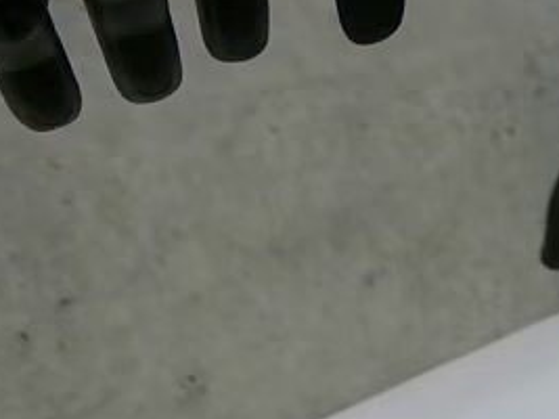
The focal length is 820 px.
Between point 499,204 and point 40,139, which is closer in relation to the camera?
point 40,139

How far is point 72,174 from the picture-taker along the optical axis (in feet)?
2.223

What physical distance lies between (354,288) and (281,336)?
9.1 cm

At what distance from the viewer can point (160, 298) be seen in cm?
69.0

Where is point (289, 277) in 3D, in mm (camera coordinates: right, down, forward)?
(10, 62, 748)

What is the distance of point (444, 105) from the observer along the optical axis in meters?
0.868

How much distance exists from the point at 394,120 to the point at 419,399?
284 millimetres

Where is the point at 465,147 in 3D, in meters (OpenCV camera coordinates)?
(0.197, -0.065, 0.871)

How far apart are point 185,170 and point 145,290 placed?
10.8 centimetres

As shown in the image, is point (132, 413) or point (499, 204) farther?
point (499, 204)

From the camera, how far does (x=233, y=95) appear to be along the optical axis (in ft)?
2.479

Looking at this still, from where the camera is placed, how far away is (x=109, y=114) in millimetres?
701

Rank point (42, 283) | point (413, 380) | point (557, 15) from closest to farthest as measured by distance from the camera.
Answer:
point (42, 283) < point (413, 380) < point (557, 15)

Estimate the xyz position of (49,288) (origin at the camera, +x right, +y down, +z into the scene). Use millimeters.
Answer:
(-174, 62, 653)

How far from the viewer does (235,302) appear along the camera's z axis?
0.719 meters

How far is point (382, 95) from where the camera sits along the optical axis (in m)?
0.832

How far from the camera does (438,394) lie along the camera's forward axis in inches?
27.54

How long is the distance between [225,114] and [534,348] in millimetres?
357

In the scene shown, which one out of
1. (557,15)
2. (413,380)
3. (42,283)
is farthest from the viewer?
(557,15)

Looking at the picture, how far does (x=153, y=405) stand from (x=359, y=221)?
262mm

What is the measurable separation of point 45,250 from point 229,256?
0.151 m

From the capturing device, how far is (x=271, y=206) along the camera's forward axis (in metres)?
0.752
